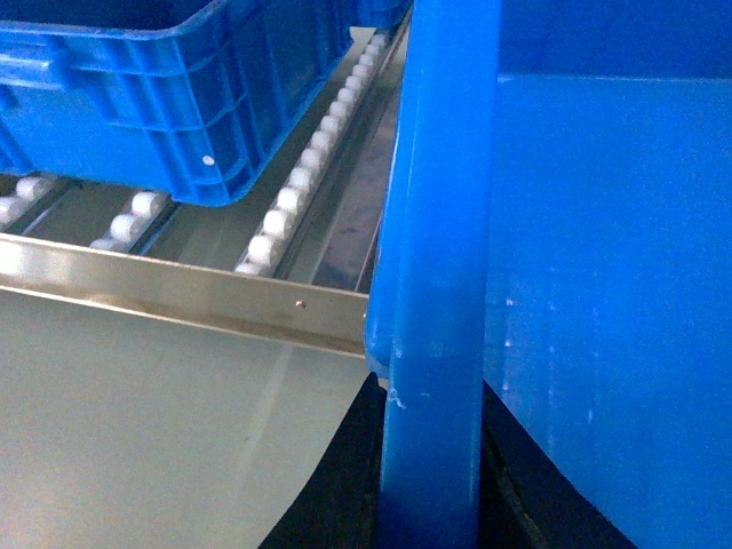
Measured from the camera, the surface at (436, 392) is 0.07 meters away.
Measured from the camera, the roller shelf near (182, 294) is 0.41 meters away.
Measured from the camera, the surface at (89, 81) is 0.38 meters away.
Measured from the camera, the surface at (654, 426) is 0.22 meters away.
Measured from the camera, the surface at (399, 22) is 0.71 meters away.
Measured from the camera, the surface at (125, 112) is 0.40 meters away.
